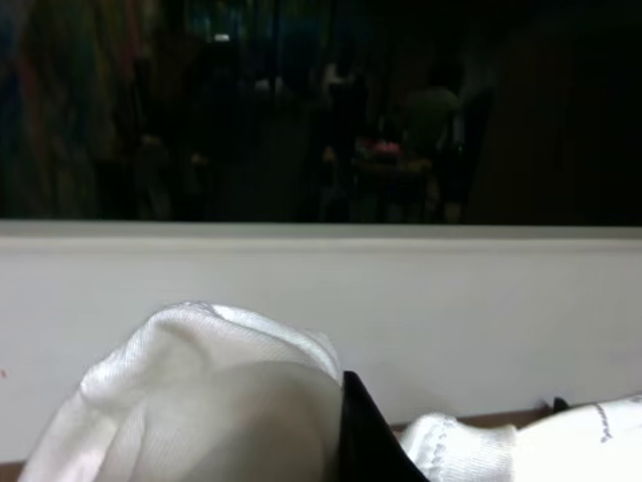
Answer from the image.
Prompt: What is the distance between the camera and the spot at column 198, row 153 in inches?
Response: 23.8

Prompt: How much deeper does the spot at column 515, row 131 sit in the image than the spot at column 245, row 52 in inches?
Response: 5.9

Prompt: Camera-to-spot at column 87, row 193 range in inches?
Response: 23.2

